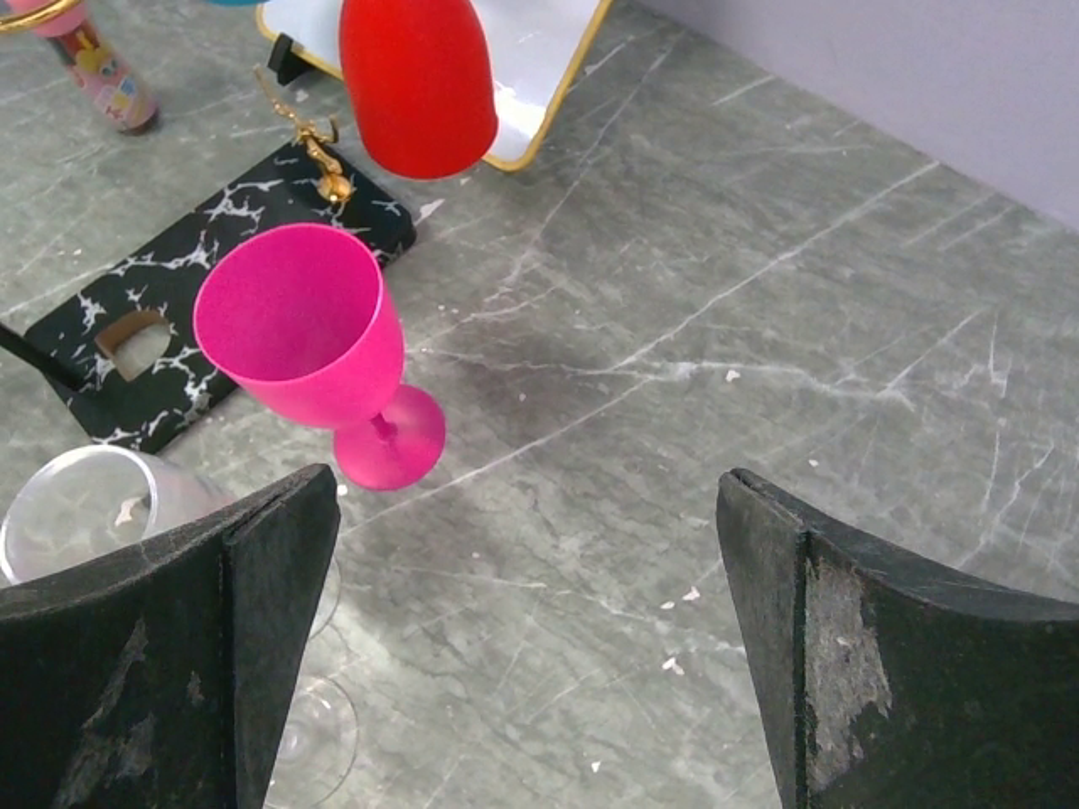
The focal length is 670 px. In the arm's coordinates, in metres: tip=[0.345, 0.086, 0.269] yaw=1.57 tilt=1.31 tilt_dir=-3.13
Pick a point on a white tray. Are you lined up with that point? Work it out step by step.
White tray: at (536, 37)
Spot straight below the gripper: (572, 612)
Gap right in the image ≈ -0.019 m
Gap up in the image ≈ 0.388 m
Image right, in the arm's axes = (cos(yaw), sin(yaw)) = (cos(1.57), sin(1.57)) = (0.001, 1.000)
Image up, in the arm's axes = (-sin(yaw), cos(yaw)) = (-1.000, 0.001)
Move = gap right × image right + gap up × image up = -0.019 × (0.001, 1.000) + 0.388 × (-1.000, 0.001) = (-0.388, -0.019) m
Target = tip + move = (0.345, 0.086) + (-0.388, -0.019) = (-0.043, 0.067) m
Distance to move = √((-0.388)² + (-0.019)²) = 0.388 m
Lined up (within 0.02 m)? 0.388 ≥ 0.02, so no
